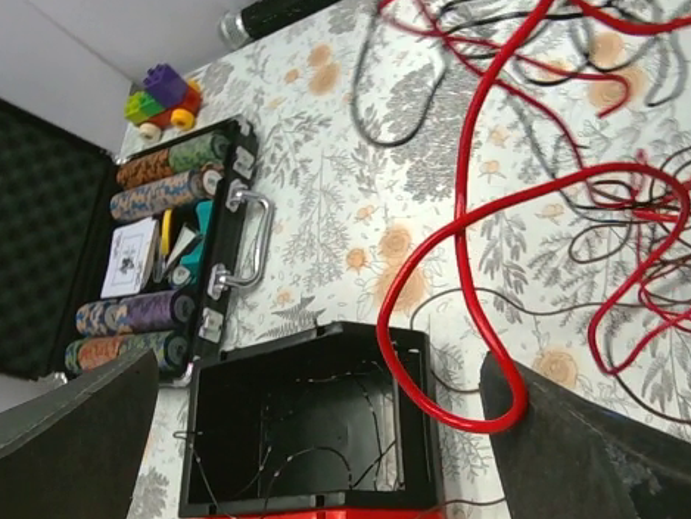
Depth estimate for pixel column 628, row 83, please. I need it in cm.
44 centimetres
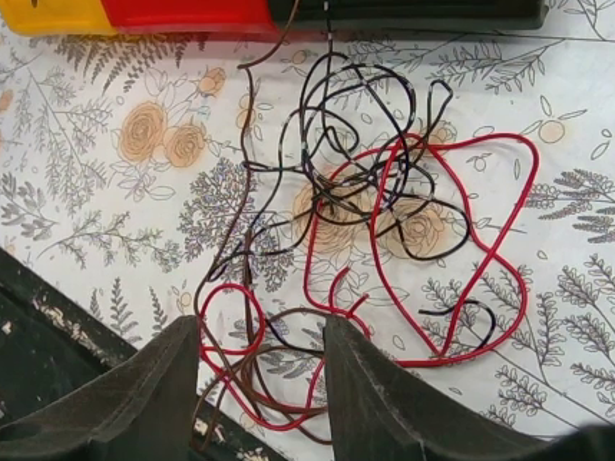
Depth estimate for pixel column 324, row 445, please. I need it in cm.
24 centimetres
